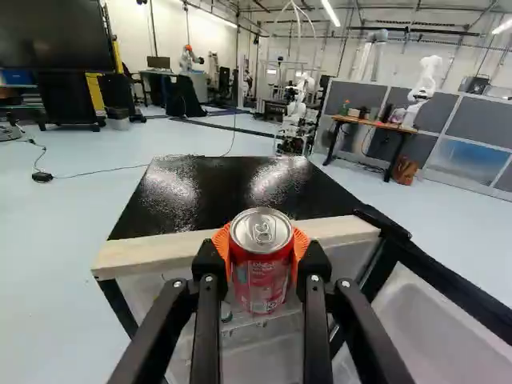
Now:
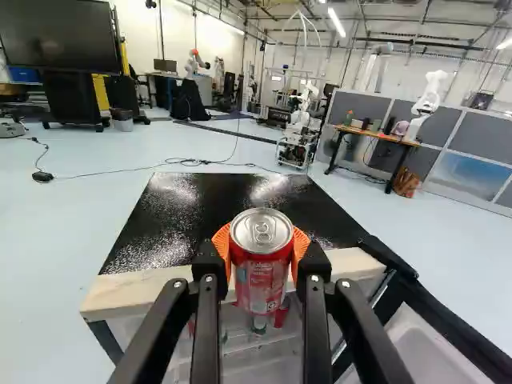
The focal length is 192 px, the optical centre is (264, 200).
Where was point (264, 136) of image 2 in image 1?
[261, 130]
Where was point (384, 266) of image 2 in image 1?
[378, 230]
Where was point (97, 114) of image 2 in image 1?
[92, 113]
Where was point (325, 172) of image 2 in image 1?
[323, 163]
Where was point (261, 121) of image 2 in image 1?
[257, 115]
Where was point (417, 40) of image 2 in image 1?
[412, 27]
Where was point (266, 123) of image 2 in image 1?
[262, 117]
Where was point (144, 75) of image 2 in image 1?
[138, 73]
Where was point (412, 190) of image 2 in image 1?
[410, 178]
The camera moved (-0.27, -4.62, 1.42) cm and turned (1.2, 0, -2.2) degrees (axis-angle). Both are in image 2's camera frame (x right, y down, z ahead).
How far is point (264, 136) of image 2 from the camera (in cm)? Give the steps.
Same point in image 1: (261, 130)
Lens distortion: small
Corrected for the turn = (261, 130) rotated by (-1.2, 0, 2.2) degrees = (264, 134)
Shift in y = 134 - 136 = -2 px, too small to triangulate
Estimated depth: about 468.1 cm
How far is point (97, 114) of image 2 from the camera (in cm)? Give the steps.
Same point in image 1: (92, 113)
Lens distortion: small
Corrected for the turn = (92, 113) rotated by (-1.2, 0, 2.2) degrees = (97, 111)
Shift in y = 111 - 114 = -3 px, too small to triangulate
Estimated depth: about 325.2 cm
